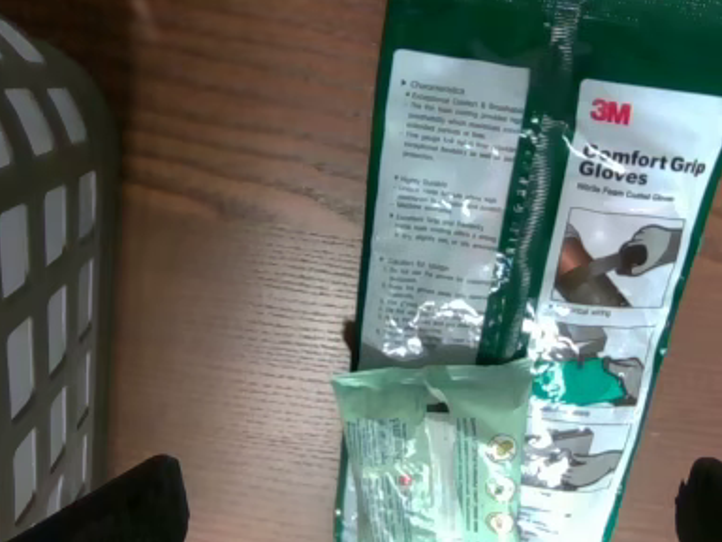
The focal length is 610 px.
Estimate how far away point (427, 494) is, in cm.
26.1
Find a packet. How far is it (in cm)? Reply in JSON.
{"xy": [433, 454], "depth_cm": 25.4}
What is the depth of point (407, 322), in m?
0.259
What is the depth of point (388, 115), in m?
0.231
